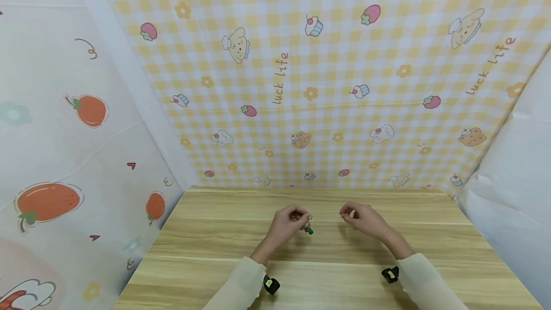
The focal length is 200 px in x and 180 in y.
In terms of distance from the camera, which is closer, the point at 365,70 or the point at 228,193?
the point at 365,70

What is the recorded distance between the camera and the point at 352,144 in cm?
65.3

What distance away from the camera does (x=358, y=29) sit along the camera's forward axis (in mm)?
454

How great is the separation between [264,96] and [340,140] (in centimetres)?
28.8

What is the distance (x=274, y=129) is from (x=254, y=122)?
0.222ft

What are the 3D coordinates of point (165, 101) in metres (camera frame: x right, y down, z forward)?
(-0.335, -0.176, 0.595)

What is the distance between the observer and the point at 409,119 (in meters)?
0.586

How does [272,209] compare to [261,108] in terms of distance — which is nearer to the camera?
[261,108]

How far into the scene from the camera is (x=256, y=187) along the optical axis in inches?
31.31

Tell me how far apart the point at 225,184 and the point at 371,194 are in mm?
565

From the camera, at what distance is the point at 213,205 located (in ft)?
2.419

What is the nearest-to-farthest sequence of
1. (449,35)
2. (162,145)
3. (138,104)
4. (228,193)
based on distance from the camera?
(449,35), (138,104), (162,145), (228,193)

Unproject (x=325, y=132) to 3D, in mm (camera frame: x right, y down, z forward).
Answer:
(147, -79, 629)

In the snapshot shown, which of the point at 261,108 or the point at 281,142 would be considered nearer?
the point at 261,108

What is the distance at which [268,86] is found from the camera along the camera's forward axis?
539mm

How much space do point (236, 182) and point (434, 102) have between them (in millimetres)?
700

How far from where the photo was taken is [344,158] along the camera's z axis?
69.5 centimetres

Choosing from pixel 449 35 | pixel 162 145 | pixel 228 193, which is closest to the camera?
pixel 449 35

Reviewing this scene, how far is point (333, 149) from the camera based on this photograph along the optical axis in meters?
0.673

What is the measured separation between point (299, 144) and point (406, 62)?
1.198ft

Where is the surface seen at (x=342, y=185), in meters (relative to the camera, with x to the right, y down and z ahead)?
(0.241, 0.127, 0.759)

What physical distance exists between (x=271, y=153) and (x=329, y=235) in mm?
339

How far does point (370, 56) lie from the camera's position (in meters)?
0.490
